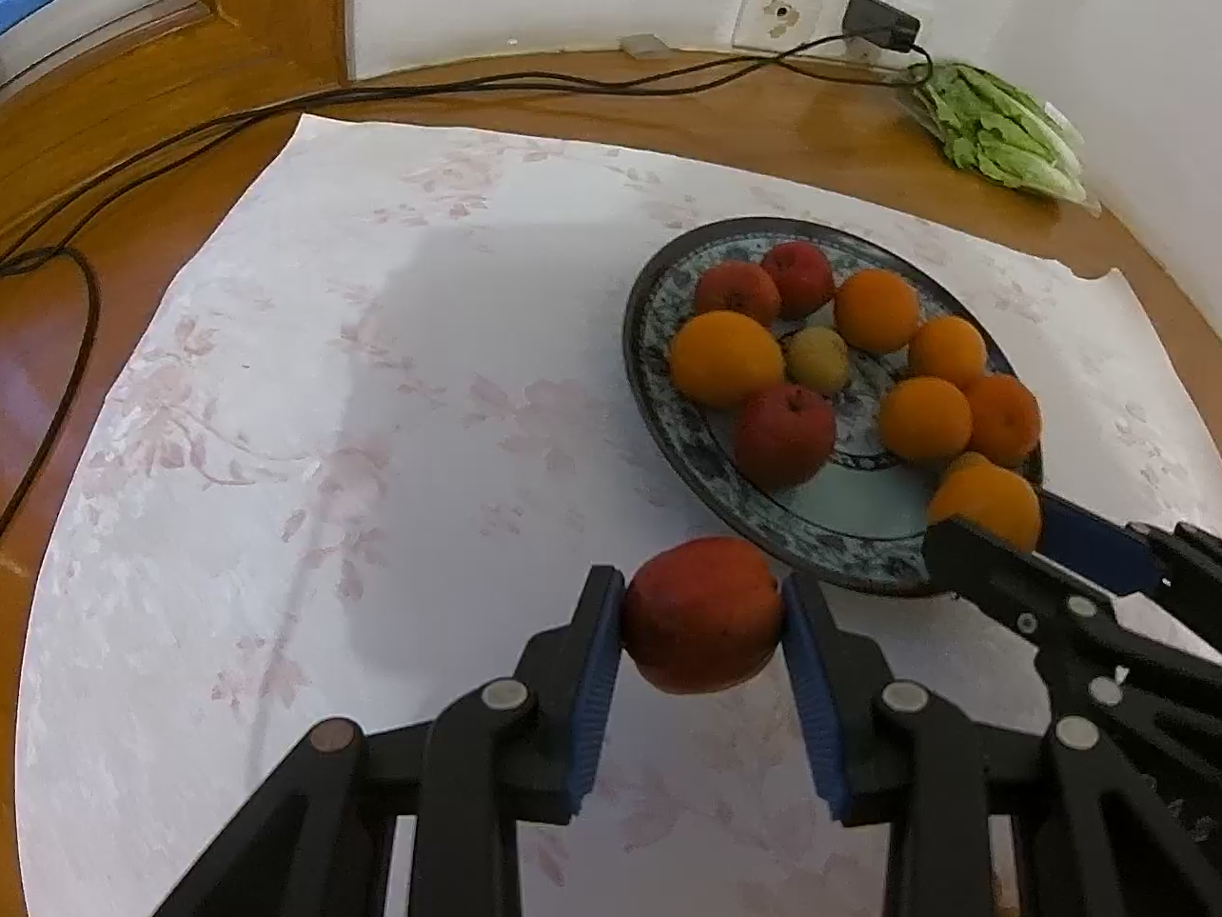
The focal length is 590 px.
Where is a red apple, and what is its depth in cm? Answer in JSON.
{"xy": [703, 612], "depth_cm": 10.6}
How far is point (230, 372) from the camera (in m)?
0.160
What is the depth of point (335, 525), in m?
0.146
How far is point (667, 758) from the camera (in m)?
0.137
